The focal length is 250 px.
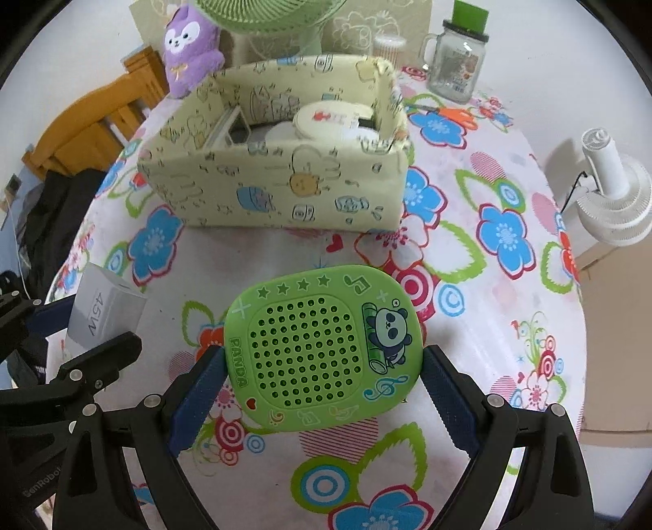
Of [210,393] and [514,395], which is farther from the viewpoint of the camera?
[514,395]

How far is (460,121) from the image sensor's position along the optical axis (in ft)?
0.890

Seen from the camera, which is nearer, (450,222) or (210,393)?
(210,393)

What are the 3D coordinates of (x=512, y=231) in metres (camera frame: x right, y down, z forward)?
(0.199, -0.050, 0.207)

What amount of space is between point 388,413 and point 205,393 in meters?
0.134

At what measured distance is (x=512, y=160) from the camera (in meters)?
0.243

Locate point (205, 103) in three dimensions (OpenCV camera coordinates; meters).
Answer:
(-0.123, -0.182, 0.193)

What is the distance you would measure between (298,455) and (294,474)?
1.8 centimetres

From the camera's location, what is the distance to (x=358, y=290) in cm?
11.2

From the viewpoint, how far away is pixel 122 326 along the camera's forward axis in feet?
0.319

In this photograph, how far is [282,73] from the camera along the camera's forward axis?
0.619 feet

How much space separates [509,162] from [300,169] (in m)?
0.298

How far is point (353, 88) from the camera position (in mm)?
202

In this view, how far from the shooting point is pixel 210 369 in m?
0.091

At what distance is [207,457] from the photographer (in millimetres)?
154

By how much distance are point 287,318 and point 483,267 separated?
18.4 cm

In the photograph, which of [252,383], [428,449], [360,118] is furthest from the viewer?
[360,118]

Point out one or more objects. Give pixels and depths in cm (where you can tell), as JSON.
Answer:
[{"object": "charger", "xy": [104, 312]}, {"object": "green panda speaker", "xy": [321, 347], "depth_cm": 10.7}]
